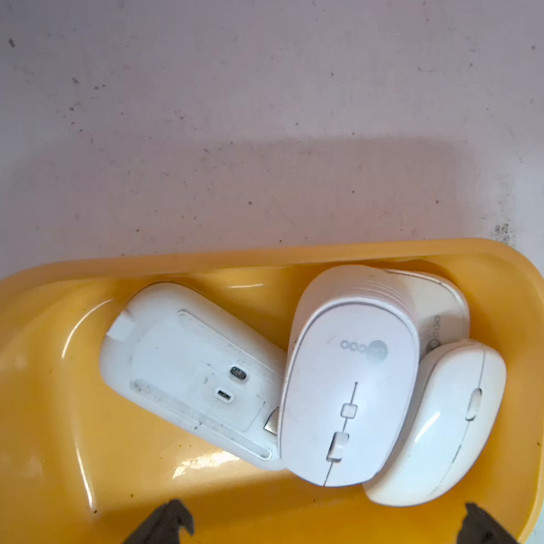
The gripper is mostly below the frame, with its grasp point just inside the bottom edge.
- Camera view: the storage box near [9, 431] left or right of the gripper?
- Aligning the TCP with the storage box near [9, 431] requires a shift to the left.
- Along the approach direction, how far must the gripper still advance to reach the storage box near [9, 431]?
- Along the gripper's pointing direction, the storage box near [9, 431] lies ahead of the fingertips by 52mm.
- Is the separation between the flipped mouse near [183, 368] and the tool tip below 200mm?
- yes
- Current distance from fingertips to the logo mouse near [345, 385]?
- Measured from the fingertips, the logo mouse near [345, 385] is 73mm away.
